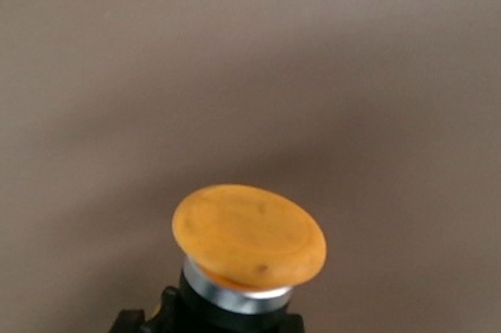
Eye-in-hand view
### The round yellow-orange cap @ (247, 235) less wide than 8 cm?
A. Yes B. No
A

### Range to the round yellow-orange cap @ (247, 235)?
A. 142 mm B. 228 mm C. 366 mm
A

